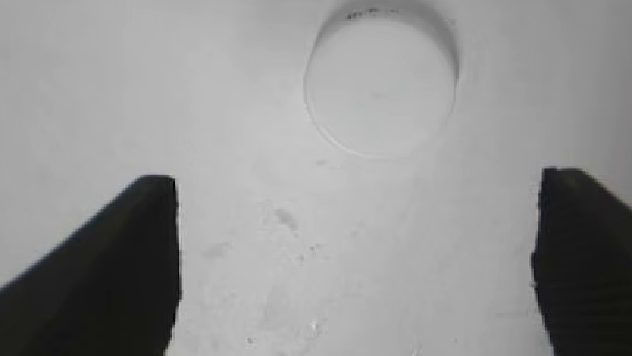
the cap at column 381, row 81 separation from fingertips	3.1in
